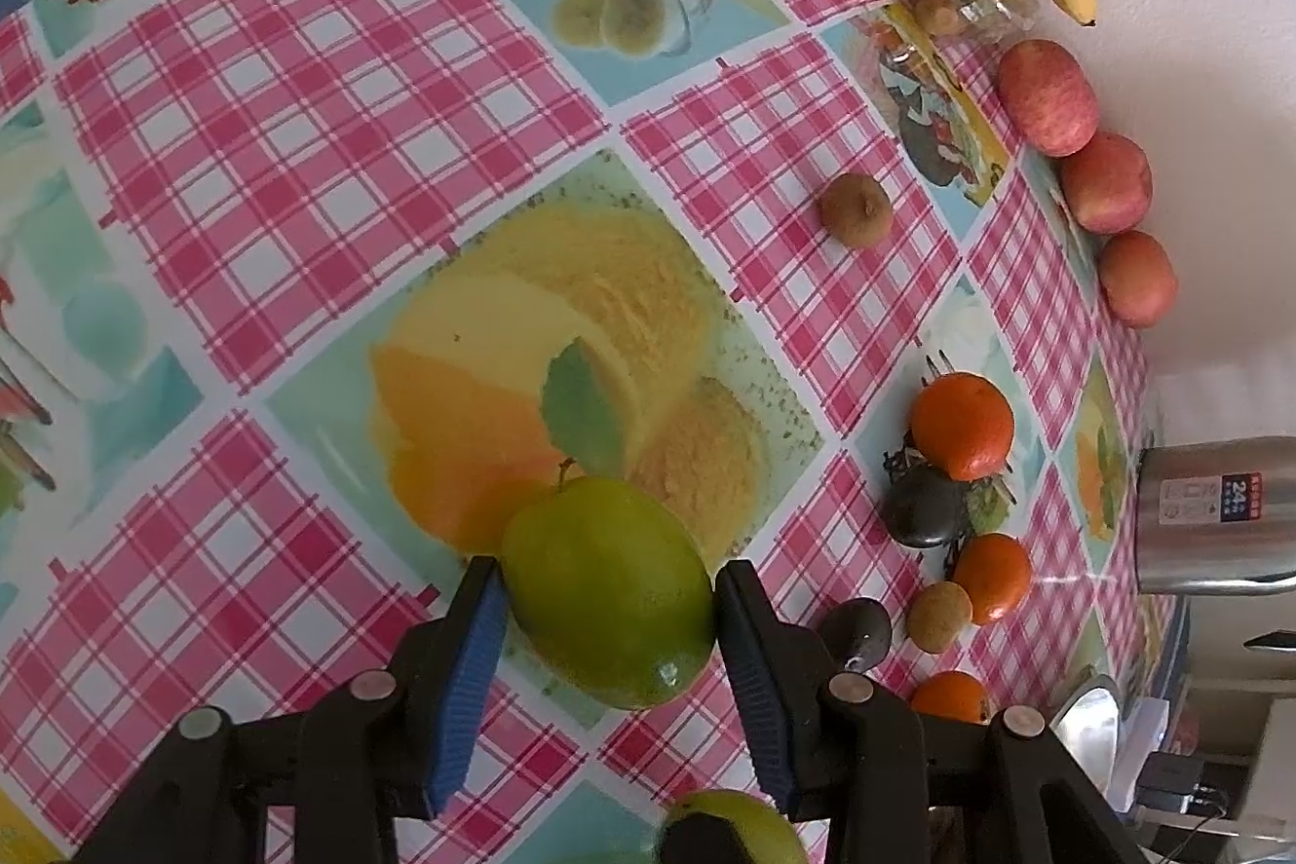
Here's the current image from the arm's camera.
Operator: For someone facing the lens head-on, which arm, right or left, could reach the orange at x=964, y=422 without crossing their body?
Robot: left
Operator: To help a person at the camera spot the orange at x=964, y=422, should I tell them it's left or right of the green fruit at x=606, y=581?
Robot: right
